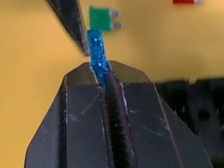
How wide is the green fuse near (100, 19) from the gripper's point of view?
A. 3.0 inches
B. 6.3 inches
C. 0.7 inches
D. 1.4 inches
C
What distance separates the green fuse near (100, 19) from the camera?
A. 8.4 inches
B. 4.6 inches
A
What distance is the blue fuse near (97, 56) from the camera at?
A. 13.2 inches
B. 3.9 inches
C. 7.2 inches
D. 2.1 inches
B
